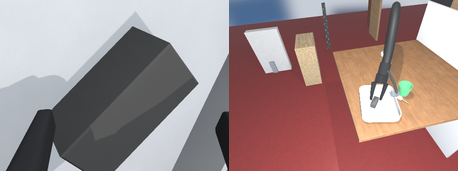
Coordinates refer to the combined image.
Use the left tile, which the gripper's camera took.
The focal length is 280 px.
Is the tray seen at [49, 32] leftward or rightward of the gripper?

The answer is left.

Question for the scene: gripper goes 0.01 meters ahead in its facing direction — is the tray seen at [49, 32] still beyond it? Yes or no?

yes

